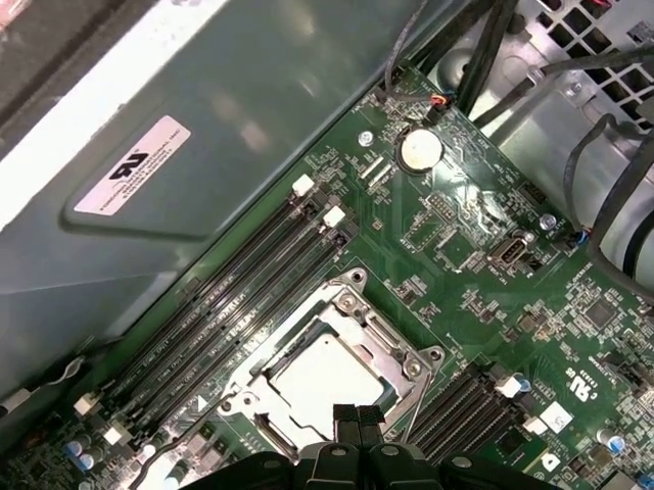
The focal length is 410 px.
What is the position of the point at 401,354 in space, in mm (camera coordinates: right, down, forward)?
(37, 52, 199)

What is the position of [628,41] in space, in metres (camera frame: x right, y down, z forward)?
(0.134, -0.093, 0.178)

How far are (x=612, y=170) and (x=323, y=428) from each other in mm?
205

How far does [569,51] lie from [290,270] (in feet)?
0.597

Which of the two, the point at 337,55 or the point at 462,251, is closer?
the point at 337,55

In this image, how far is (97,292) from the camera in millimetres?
146

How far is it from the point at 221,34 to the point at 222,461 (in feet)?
0.648

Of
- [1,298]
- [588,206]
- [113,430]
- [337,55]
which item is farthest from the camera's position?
[588,206]

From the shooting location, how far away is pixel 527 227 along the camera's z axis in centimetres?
20.4

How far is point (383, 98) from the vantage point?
20.3 centimetres

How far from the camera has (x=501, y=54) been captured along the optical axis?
221 millimetres

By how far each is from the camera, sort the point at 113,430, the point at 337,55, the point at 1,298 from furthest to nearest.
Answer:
the point at 113,430, the point at 337,55, the point at 1,298

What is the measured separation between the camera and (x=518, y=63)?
0.220m

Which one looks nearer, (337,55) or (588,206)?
(337,55)

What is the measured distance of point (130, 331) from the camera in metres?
0.207

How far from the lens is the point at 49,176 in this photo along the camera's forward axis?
0.190 feet

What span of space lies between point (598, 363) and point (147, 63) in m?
0.235

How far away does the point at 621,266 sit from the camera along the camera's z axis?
21.2cm

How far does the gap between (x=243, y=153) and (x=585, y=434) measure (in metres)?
0.215

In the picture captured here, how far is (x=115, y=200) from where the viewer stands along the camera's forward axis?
101 mm

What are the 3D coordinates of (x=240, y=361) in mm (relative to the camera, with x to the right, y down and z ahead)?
(-44, 57, 205)

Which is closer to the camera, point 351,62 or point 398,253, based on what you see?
point 351,62
